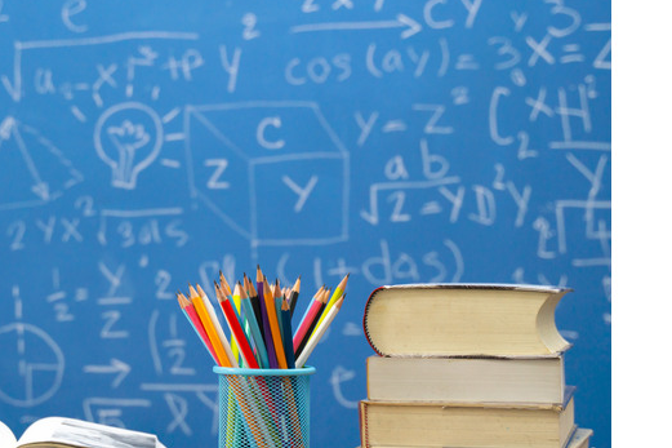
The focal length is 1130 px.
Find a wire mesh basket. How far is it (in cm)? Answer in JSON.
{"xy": [263, 426], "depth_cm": 95.5}
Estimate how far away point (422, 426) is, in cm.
94.4
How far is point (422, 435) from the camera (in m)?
0.943
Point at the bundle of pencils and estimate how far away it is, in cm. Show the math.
Pixel: (259, 322)
Opposite edges: (188, 320), (332, 322)
Size in the image = √((332 − 188)² + (322 − 320)²) = 144 px
True size ≈ 12.4 cm
Depth = focal length × true size / size in the image = 1130 × 12.4 / 144 = 97.3 cm
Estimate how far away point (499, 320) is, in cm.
94.1
